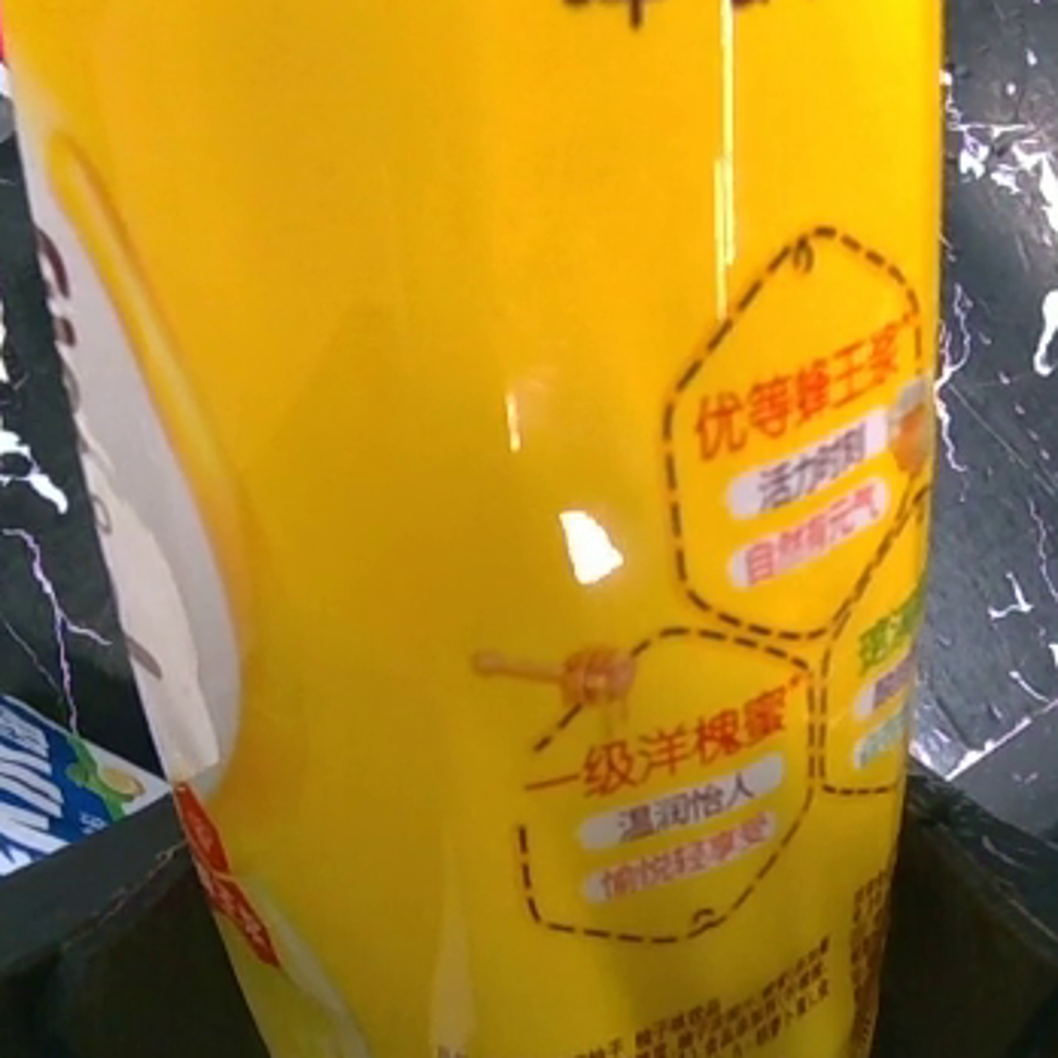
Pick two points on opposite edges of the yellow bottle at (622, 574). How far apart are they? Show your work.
Real span ~ 5.4 cm
Edges: (114, 574), (919, 574)
Apparent span = 919 - 114 = 805 px
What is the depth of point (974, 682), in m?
0.288
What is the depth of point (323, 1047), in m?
0.089
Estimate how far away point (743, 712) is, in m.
0.072
